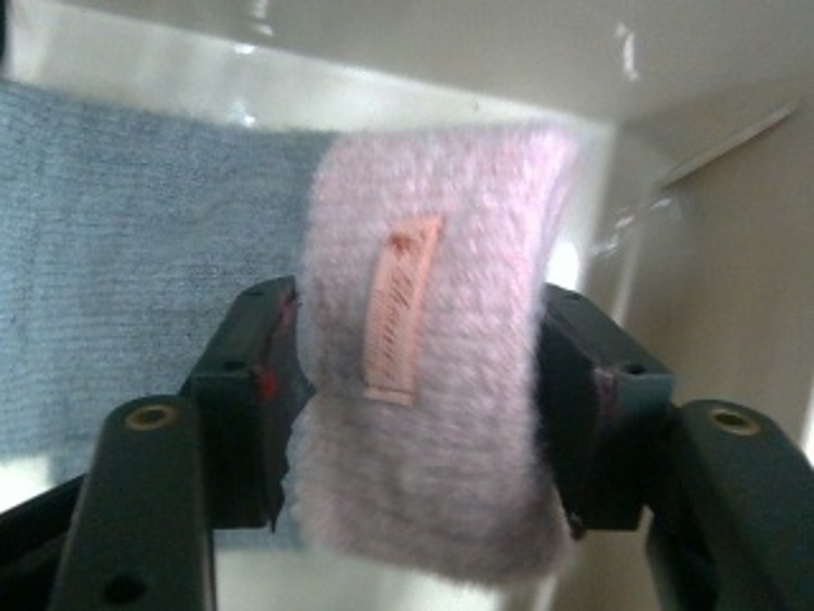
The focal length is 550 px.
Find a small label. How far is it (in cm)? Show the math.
Location: (395, 311)
Edge pixels: (382, 401), (411, 220)
Apparent span = sqrt((411 - 382)**2 + (401 - 220)**2) = 183 px
Actual span ~ 3.0 cm
Depth = focal length * actual span / apparent span = 550 * 3.0 / 183 = 9.0 cm
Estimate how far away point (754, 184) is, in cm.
11.8
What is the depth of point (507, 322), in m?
0.084
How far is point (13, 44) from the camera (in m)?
0.157
